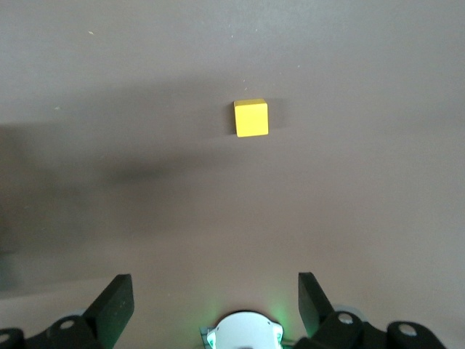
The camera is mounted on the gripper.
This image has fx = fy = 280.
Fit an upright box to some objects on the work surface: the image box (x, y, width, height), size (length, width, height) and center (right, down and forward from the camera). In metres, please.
yellow cube: [234, 99, 35, 38]; [0.053, 0.050, 0.049]; [0.030, -0.096, 0.461] m

